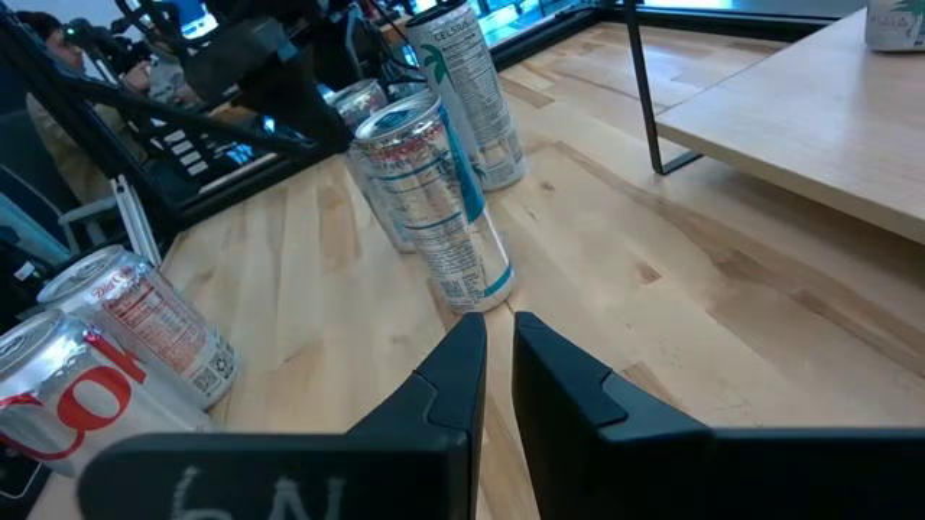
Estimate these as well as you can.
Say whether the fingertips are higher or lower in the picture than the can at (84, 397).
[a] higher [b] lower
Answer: a
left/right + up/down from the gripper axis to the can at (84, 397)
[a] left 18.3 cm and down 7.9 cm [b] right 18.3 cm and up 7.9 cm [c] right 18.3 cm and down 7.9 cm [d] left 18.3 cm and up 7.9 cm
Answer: a
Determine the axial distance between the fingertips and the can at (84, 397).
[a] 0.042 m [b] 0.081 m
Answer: b
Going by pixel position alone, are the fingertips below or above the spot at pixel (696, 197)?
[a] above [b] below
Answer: b
